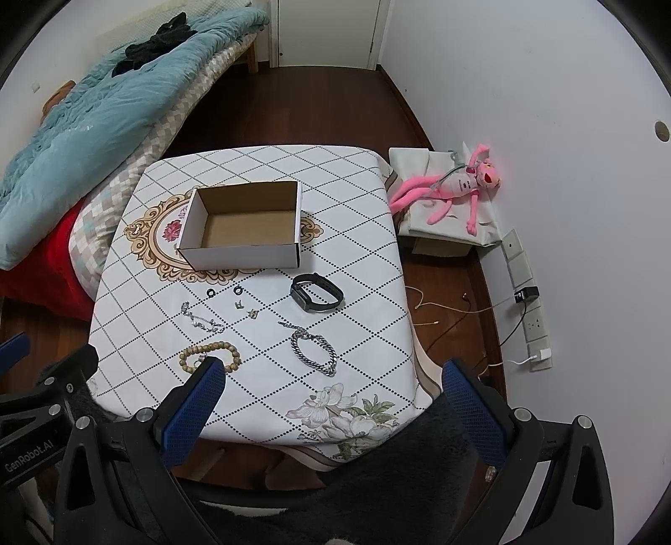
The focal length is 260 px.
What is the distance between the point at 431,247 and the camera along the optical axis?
0.83 m

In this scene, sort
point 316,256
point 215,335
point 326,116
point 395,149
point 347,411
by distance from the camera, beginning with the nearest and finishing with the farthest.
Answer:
point 347,411
point 215,335
point 316,256
point 395,149
point 326,116

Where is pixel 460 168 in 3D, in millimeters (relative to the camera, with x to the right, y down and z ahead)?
(448, -411, 768)

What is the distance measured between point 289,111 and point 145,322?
1461 mm

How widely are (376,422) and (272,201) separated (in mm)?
383

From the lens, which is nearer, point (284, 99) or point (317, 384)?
point (317, 384)

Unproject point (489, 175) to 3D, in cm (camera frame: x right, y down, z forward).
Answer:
(49.7, -34.7, 66.0)

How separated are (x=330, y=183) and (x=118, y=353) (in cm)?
50.1

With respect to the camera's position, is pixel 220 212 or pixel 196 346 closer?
pixel 196 346

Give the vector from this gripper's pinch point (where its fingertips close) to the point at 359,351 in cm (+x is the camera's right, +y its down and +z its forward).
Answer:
(3.5, 5.7, 22.8)

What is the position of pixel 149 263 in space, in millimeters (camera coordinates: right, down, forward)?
(-331, -38, 379)

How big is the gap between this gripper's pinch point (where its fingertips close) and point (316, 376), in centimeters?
22.9

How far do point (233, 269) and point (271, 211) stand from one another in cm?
12.5

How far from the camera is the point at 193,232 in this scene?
1.207 ft

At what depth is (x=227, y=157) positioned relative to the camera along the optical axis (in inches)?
19.35

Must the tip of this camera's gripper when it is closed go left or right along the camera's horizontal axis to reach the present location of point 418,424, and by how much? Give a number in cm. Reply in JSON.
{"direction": "right", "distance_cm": 12.1}

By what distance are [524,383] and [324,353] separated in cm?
69.1

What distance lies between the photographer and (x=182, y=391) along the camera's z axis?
78mm

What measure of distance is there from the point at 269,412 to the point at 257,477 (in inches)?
19.05

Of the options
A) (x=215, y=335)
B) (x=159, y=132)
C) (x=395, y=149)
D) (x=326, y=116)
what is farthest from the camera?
(x=326, y=116)

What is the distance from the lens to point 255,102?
1318 millimetres

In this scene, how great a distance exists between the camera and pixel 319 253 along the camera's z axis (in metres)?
0.41

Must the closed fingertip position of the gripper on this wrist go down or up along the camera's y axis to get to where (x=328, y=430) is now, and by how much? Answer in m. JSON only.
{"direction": "down", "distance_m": 0.158}

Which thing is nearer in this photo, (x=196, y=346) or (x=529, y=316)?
(x=196, y=346)

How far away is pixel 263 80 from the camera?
1486 millimetres

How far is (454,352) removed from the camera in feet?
2.66

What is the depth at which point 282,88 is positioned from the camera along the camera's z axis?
1423 mm
